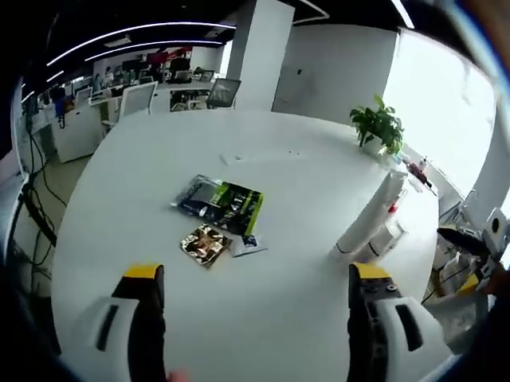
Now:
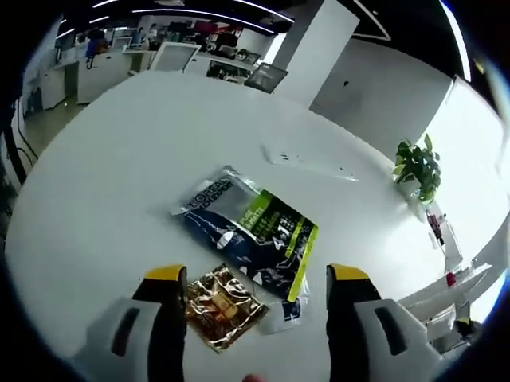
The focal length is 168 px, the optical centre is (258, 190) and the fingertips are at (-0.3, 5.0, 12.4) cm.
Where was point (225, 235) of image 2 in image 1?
[202, 209]
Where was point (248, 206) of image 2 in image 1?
[214, 192]
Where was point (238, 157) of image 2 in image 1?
[205, 167]
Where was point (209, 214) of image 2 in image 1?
[191, 202]
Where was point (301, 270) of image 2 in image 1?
[253, 219]
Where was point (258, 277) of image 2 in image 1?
[224, 226]
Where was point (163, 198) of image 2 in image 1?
[165, 200]
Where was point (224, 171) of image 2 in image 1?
[197, 178]
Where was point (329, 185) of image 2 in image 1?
[276, 166]
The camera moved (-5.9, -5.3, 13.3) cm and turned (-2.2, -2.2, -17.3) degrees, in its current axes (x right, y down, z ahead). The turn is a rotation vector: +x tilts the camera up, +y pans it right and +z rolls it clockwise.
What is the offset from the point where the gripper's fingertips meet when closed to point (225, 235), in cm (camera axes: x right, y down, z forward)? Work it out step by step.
Same point in image 1: (202, 209)
Lens distortion: small
Without the rotation = (202, 209) rotated by (2.2, 2.2, 17.3) degrees = (207, 186)
Disparity in y = 186 - 235 = -49 px
Pixels from centre = 186 - 190 = -4 px
Depth = (focal length * move down - pixels from centre * move ahead) / disparity = (168 * (-5.3) - (-4) * 13.3) / (-49) = (-890.4 - (-53.2)) / (-49) = -837.2 / (-49) = 17.1 cm
Right of the camera: about -3.5 cm
Down from the camera: about 4.8 cm
Offset = (right, down, depth) - fingertips = (-3.5, 4.8, 17.1) - (-0.3, 5.0, 12.4) = (-3.2, -0.2, 4.7) cm
Is that point where the fingertips would close? no
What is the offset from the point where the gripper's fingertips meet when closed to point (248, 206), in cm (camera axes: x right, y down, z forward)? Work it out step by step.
Same point in image 1: (214, 192)
Lens distortion: small
Without the rotation = (214, 192) rotated by (2.2, 2.2, 17.3) degrees = (223, 174)
Disparity in y = 174 - 206 = -32 px
Pixels from centre = 174 - 190 = -16 px
Depth = (focal length * move down - pixels from centre * move ahead) / disparity = (168 * (-5.3) - (-16) * 13.3) / (-32) = (-890.4 - (-212.8)) / (-32) = -677.6 / (-32) = 21.2 cm
Right of the camera = (x - centre x) * depth / focal length = (248 - 258) * 21.2 / 168 = -1.3 cm
Down from the camera = (y - centre y) * depth / focal length = (206 - 190) * 21.2 / 168 = 2.0 cm
Offset = (right, down, depth) - fingertips = (-1.3, 2.0, 21.2) - (-0.3, 5.0, 12.4) = (-1.0, -3.0, 8.8) cm
Is that point where the fingertips would close? no
